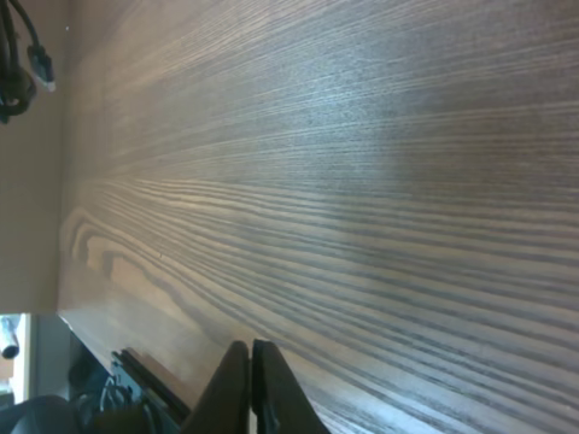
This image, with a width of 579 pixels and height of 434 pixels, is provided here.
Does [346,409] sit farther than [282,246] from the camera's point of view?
No

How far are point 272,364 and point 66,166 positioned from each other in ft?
2.694

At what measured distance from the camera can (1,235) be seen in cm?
71.4

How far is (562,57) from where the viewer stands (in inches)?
6.83

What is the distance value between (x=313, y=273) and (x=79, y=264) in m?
0.576

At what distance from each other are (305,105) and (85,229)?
54.2 centimetres

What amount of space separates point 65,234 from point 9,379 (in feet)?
4.696

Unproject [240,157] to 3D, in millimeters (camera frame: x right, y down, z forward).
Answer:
(-42, -51, 333)

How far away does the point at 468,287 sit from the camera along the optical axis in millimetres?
199

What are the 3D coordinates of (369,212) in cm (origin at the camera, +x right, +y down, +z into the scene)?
(4.7, -0.3, 24.0)

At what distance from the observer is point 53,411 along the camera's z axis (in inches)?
13.26

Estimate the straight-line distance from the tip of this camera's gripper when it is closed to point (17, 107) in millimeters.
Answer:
128

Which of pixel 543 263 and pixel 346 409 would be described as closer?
pixel 543 263

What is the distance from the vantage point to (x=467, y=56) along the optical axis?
0.659ft

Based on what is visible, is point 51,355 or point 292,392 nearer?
point 292,392

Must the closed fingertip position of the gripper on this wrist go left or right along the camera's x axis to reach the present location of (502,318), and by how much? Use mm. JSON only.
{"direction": "right", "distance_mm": 106}

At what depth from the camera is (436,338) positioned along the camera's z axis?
21.0cm

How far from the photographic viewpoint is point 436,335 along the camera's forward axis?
8.27 inches

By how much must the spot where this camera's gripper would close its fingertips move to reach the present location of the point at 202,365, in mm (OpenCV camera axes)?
(-76, 110, 279)

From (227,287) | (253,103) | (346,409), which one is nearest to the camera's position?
(346,409)

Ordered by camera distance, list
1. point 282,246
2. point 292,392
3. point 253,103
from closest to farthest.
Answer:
point 292,392 → point 282,246 → point 253,103

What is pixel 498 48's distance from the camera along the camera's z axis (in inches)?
7.51

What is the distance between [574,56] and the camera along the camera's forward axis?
0.560 ft

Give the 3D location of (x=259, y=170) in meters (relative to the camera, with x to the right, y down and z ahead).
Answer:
(-0.024, -0.037, 0.314)

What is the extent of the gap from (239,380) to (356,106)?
0.209 metres

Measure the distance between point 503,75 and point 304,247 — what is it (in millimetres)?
153

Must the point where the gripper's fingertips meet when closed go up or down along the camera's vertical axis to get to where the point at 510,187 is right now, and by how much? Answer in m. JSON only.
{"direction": "up", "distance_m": 0.048}
